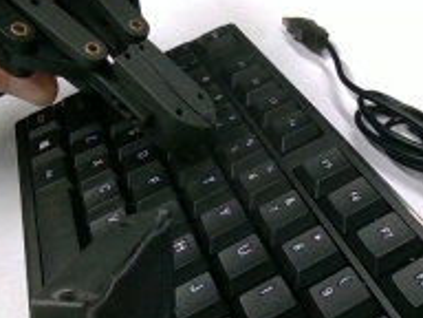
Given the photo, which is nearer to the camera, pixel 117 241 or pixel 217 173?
pixel 117 241

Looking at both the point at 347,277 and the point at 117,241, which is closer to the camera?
the point at 117,241

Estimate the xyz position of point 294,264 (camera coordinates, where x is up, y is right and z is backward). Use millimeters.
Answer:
(-32, 25, -143)

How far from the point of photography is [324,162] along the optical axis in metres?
0.170

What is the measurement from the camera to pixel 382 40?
255mm

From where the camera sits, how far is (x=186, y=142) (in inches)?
7.39

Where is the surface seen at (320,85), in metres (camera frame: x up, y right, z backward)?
(0.038, 0.056, -0.244)

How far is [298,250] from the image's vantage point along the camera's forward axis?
0.146m

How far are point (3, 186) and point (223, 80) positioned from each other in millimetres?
121

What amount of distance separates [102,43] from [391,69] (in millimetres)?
138

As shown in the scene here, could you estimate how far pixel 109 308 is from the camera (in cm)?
6.7

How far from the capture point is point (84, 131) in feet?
0.784

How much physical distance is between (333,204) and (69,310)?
107mm

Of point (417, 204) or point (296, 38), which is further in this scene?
point (296, 38)

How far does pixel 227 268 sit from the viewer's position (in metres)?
0.151

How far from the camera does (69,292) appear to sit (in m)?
0.067
